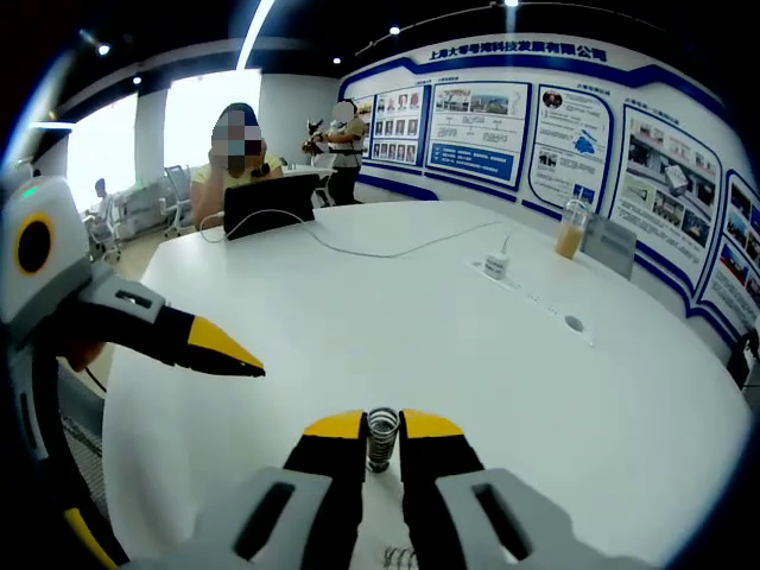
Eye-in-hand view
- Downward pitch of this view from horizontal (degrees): 30 degrees
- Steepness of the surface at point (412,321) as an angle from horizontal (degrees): 0 degrees
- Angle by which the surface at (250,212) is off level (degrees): 82 degrees
